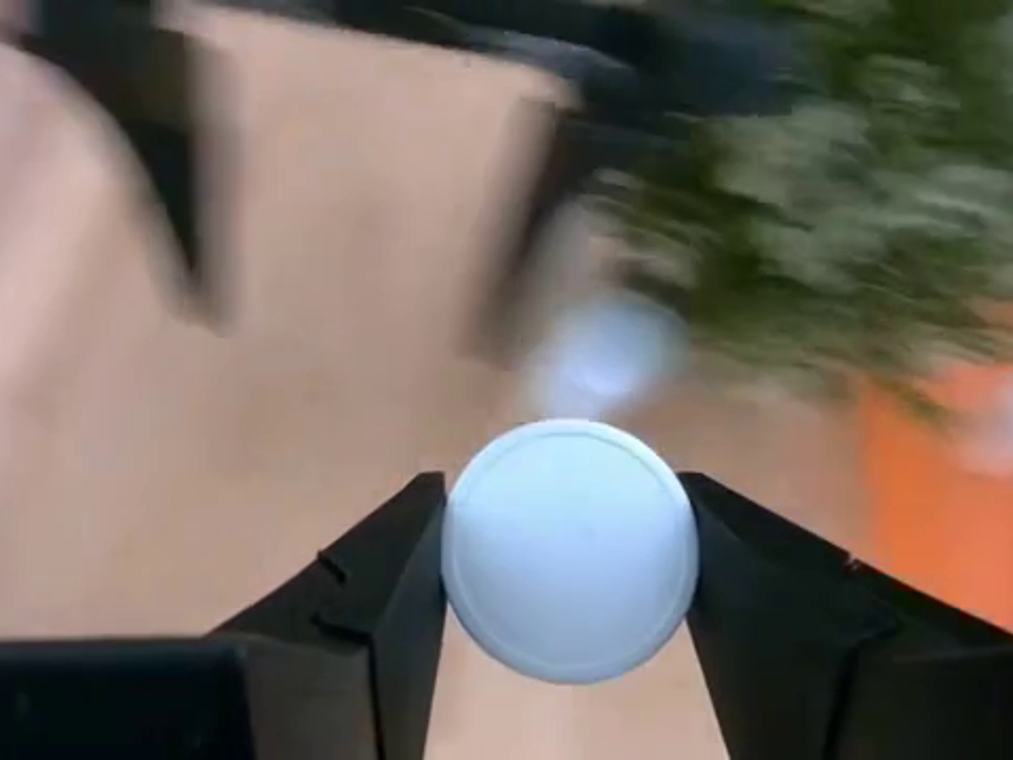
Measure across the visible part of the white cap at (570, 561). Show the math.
True span ≈ 3.4 cm
Edge pixels: (570, 421), (570, 682)
Span in pixels = 682 - 421 = 261 px
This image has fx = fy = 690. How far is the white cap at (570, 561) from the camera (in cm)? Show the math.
Distance from the camera = focal length * true span / span in pixels = 690 * 3.4 / 261 = 9.0 cm
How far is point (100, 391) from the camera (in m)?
0.284
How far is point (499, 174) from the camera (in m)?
0.360
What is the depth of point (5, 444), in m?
0.270
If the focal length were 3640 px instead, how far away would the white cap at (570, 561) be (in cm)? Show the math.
Distance from the camera = focal length * true span / span in pixels = 3640 * 3.4 / 261 = 47.4 cm
